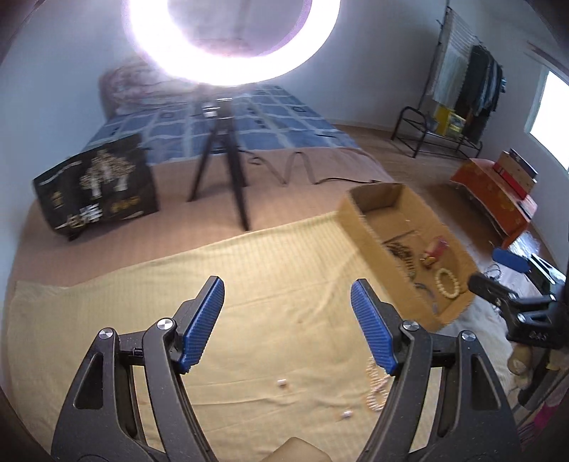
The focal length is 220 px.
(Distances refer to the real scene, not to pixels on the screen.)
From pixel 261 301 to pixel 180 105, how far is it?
37.49 inches

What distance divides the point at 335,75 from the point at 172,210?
5.438 feet

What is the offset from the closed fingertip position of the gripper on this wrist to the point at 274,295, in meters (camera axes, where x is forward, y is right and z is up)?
(0.140, -0.014, -0.057)

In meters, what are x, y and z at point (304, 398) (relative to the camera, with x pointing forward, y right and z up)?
(0.183, 0.021, -0.190)

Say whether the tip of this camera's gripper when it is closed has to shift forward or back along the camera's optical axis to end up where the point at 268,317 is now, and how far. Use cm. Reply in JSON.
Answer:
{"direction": "forward", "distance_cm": 11.8}

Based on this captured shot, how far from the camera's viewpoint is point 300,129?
0.708 metres

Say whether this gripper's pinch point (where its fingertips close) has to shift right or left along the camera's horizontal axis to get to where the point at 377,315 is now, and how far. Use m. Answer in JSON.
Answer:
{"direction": "right", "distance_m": 0.038}

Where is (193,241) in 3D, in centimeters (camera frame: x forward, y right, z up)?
(31.5, -14.0, -2.6)

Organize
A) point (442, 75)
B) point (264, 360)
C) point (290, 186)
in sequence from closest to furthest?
1. point (264, 360)
2. point (290, 186)
3. point (442, 75)

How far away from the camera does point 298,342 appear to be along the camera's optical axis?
0.231m

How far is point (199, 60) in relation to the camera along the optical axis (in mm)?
176

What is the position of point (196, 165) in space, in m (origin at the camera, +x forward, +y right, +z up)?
(0.457, -0.201, 0.133)

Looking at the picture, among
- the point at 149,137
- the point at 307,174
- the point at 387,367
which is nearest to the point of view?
the point at 387,367

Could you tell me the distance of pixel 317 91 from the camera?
1477mm

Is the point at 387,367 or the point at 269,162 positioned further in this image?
the point at 269,162

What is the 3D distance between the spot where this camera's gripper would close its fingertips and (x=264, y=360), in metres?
0.144

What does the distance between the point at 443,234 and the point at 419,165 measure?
1.451 m

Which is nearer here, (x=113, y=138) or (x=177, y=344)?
(x=177, y=344)

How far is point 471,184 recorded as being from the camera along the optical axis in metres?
1.139

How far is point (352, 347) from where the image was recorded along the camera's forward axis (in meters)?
0.231

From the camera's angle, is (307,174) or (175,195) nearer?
(175,195)

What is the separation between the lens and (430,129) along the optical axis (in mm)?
1526

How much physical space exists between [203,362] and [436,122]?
2.233 m

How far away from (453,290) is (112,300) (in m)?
0.542

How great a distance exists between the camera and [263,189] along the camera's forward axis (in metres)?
0.426

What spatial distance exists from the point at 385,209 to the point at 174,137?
606 mm

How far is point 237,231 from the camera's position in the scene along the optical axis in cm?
34.4
